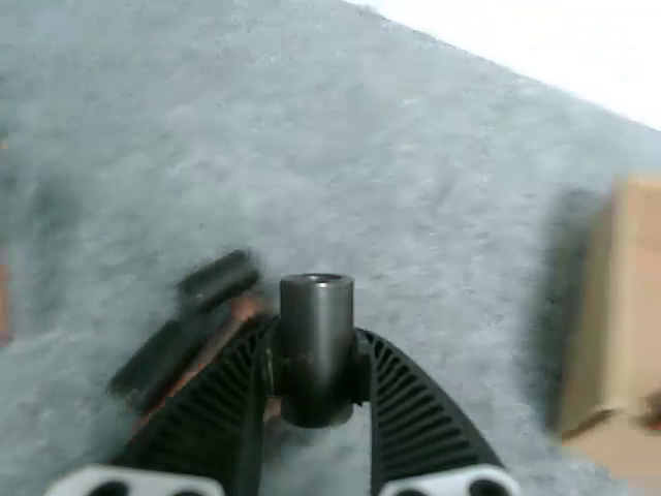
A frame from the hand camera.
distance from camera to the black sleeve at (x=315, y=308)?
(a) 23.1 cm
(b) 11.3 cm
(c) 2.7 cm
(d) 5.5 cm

b

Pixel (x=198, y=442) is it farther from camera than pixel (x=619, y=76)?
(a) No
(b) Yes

a

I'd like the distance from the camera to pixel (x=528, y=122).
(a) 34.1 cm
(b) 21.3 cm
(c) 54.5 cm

a

